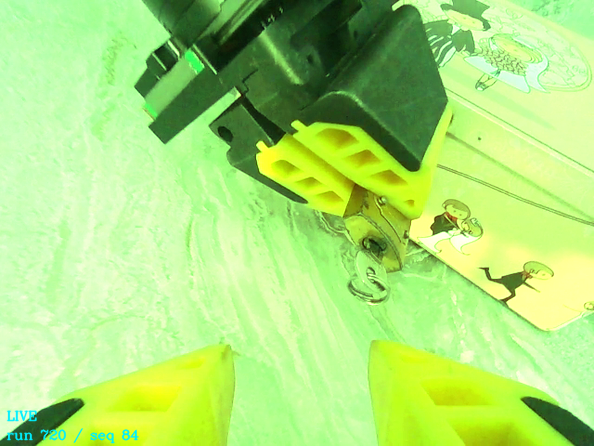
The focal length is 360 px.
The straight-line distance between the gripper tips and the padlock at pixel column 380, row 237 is 5 cm.
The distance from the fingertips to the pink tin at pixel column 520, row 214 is 13 cm.
